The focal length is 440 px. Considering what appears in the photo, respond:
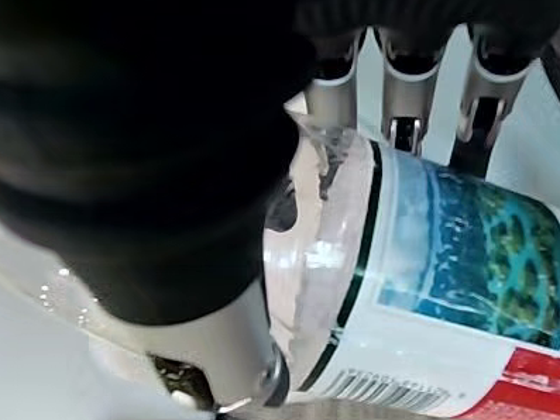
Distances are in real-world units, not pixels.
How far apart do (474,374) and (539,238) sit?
0.134 ft

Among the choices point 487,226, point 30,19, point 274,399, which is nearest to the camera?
point 30,19

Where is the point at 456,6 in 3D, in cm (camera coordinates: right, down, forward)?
(2.3, -2.6, 5.8)

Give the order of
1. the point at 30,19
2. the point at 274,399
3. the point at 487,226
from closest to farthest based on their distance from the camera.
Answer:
the point at 30,19
the point at 274,399
the point at 487,226

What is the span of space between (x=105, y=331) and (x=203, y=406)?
2.1 centimetres

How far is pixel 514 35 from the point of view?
0.088 m

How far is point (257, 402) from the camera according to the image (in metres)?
0.079

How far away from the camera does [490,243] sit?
0.386 feet

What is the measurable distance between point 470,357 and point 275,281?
0.170 feet

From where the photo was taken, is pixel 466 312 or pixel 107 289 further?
pixel 466 312

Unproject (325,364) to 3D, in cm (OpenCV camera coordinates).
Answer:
(1.0, 3.4, 9.4)

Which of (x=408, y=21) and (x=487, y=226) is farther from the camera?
(x=487, y=226)

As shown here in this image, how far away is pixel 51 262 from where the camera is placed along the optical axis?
84mm

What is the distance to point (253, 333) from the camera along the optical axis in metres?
0.071

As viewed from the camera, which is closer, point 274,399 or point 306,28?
point 306,28

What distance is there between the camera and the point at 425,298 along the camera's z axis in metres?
0.090

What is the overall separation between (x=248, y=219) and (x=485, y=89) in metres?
0.093

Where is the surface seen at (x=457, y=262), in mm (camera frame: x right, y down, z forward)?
(38, 11, 90)

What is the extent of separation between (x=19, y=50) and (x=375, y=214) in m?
0.070

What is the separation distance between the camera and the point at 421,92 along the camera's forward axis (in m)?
0.160

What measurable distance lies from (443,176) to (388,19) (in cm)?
5.8

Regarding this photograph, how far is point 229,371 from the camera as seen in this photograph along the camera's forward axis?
71 mm

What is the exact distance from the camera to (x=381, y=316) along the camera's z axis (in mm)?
92
